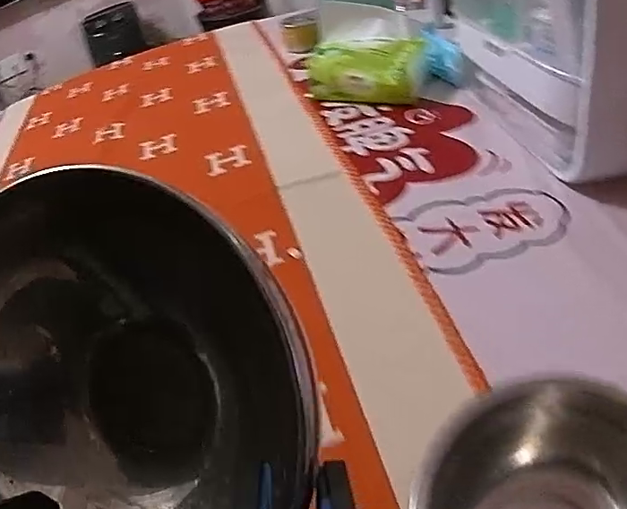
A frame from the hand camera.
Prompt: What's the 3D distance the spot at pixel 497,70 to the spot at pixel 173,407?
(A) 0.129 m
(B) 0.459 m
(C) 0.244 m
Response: B

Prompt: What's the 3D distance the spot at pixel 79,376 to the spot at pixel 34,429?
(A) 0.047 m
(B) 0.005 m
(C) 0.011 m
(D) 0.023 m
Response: D

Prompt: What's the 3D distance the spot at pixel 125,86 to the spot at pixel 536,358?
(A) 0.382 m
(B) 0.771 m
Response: B

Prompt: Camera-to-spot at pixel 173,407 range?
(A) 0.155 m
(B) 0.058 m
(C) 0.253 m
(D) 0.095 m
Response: A

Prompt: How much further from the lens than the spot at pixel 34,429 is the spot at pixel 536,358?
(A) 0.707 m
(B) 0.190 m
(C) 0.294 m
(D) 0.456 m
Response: B

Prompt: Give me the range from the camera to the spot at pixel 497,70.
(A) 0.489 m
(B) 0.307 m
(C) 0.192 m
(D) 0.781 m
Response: A

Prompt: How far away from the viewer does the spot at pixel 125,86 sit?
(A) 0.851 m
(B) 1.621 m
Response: A

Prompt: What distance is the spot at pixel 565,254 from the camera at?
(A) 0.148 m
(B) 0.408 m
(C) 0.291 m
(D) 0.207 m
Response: B

